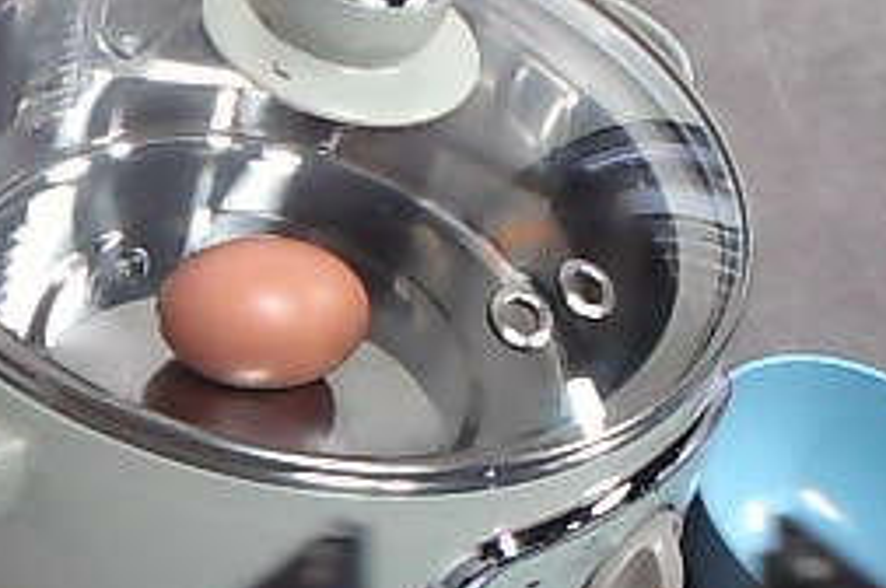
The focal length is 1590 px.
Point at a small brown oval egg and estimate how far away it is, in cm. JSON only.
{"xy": [264, 306], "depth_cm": 45.9}
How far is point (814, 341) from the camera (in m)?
0.631
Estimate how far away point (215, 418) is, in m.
0.464
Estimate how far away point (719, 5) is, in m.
0.796
